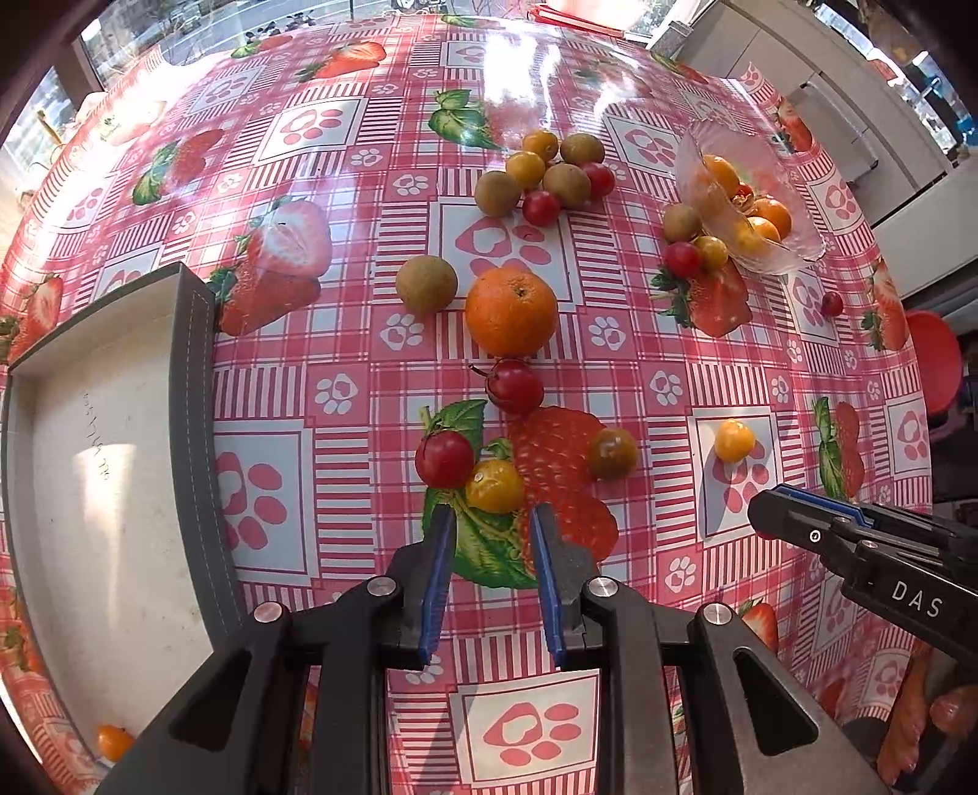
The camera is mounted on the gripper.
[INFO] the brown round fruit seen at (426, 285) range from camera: 5.9 inches
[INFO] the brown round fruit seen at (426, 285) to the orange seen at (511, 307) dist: 1.5 inches
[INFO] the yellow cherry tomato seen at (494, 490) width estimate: 0.9 inches
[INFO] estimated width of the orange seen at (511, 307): 1.5 inches
